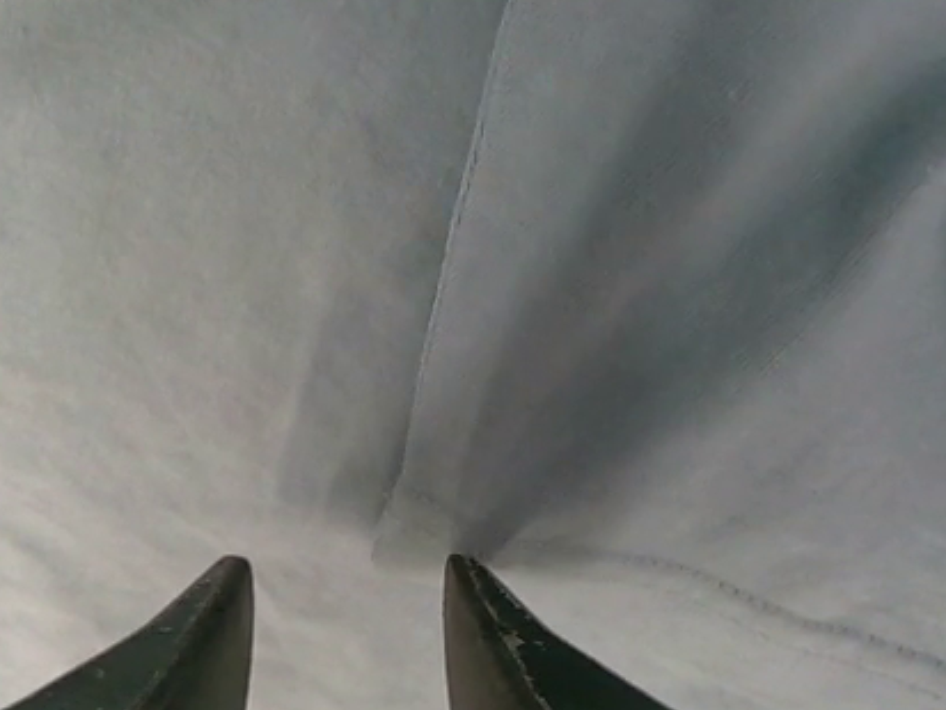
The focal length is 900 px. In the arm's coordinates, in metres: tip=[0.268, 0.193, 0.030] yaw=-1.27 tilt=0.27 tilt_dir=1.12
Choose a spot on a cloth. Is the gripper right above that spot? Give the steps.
Cloth: pixel (626, 246)
Going straight down, the gripper lands at: (367, 498)
Error right in the image ≈ 0.036 m
Error up in the image ≈ 0.055 m
Image right, in the arm's axes = (cos(yaw), sin(yaw)) = (cos(-1.27), sin(-1.27)) = (0.296, -0.955)
Image up, in the arm's axes = (-sin(yaw), cos(yaw)) = (0.955, 0.296)
Move = error right * image right + error up * image up = 0.036 * (0.296, -0.955) + 0.055 * (0.955, 0.296) = (0.063, -0.018) m
Goal = tip + move = (0.268, 0.193) + (0.063, -0.018) = (0.331, 0.175) m
Distance to move = sqrt(0.063^2 + (-0.018)^2) = 0.066 m
Lined up (within 0.02 m)? 0.066 >= 0.02, so no
